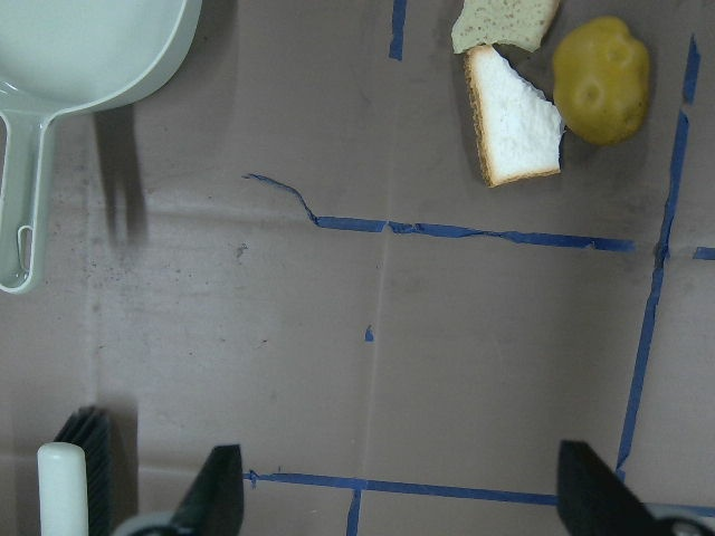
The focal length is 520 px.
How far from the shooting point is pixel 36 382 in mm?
472

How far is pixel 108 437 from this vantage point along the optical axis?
47.7 cm

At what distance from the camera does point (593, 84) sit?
378mm

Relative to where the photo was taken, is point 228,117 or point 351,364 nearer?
point 228,117

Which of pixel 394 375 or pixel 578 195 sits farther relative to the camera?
pixel 394 375

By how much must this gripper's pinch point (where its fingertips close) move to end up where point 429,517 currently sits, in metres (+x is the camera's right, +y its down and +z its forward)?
(0.053, 0.175, 0.324)

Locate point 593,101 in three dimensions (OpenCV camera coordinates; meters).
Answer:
(0.171, -0.122, 0.380)

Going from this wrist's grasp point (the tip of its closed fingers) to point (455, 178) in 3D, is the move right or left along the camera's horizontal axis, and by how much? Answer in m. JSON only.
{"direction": "right", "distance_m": 0.068}

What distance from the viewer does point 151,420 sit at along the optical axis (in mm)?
476

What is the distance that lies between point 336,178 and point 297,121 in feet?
0.184

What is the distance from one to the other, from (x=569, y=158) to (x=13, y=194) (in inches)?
16.64

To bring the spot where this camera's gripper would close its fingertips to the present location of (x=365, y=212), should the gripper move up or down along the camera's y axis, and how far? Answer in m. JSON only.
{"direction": "up", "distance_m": 0.104}

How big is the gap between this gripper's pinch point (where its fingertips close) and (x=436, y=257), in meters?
0.296

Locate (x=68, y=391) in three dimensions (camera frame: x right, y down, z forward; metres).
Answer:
(-0.265, 0.113, 0.472)

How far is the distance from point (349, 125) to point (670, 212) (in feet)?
0.910

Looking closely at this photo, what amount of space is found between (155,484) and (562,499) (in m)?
0.445

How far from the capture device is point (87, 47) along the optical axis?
16.55 inches

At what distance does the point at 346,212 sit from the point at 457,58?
15.2 cm

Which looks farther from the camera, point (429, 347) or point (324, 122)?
point (429, 347)

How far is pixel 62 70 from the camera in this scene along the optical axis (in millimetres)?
424

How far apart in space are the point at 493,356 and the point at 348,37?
0.295 m

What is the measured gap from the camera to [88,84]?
0.424m

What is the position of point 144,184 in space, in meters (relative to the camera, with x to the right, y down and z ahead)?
(-0.182, -0.070, 0.439)

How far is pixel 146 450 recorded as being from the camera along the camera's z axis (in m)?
0.481

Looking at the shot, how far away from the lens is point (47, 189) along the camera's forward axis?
14.54 inches
